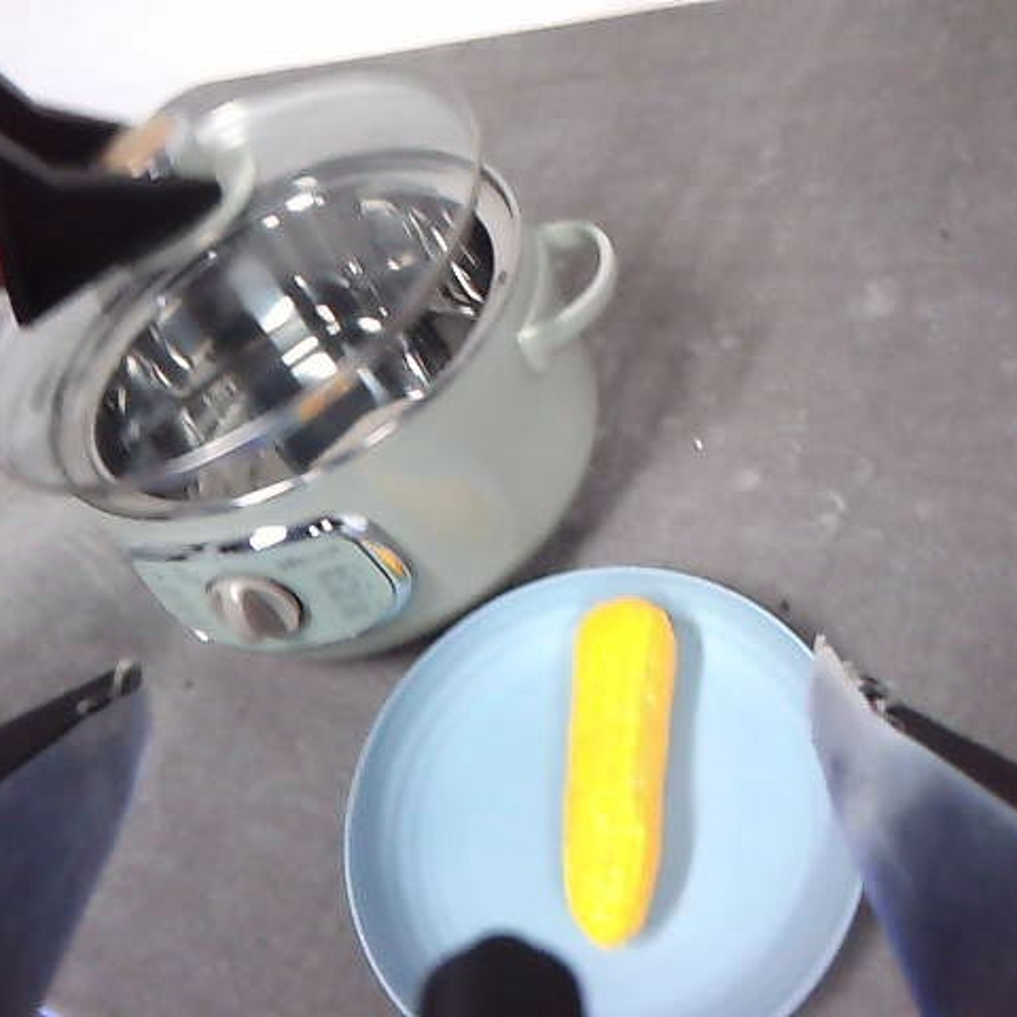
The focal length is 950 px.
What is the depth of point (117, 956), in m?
0.412
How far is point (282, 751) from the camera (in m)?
0.448
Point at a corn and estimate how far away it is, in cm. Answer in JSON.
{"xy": [621, 761], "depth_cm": 34.5}
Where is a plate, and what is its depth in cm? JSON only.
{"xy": [426, 846], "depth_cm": 38.6}
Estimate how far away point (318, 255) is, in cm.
51.0
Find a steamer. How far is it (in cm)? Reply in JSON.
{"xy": [426, 490], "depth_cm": 38.1}
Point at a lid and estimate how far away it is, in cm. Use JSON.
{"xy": [238, 295], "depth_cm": 50.7}
